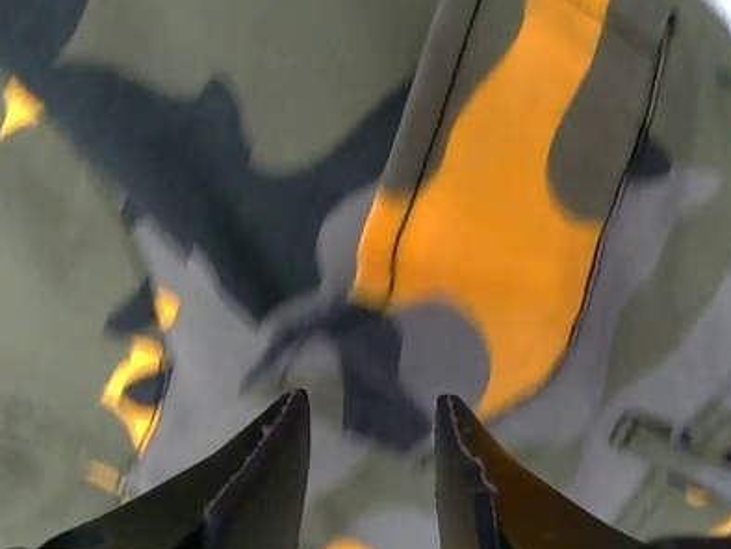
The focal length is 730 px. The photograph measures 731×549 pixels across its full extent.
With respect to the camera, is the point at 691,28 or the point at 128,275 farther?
the point at 128,275

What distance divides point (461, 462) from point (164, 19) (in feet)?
0.427

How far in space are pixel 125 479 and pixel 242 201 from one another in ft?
0.305

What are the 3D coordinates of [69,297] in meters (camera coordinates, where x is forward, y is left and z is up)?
(0.200, 0.080, -0.007)

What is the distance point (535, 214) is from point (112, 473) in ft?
0.469

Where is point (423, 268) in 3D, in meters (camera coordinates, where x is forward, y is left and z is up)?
(0.189, -0.015, 0.001)

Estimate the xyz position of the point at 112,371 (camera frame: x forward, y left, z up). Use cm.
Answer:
(20.6, 7.1, -2.8)

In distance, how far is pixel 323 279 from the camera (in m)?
0.192

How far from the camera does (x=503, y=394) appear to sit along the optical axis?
0.199 meters

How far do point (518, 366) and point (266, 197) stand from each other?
0.265 ft

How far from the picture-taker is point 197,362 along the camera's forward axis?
202 mm

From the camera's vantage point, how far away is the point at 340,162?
184 millimetres

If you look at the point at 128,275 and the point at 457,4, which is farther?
the point at 128,275

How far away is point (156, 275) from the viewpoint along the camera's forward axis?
0.647ft

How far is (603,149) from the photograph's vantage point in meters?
0.180

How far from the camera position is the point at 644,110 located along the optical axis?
178mm

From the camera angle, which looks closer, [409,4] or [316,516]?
[409,4]

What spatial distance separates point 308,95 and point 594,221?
0.257ft

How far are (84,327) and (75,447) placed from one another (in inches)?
1.51

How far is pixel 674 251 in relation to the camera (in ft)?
0.624

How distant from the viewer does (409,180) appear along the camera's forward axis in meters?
0.183
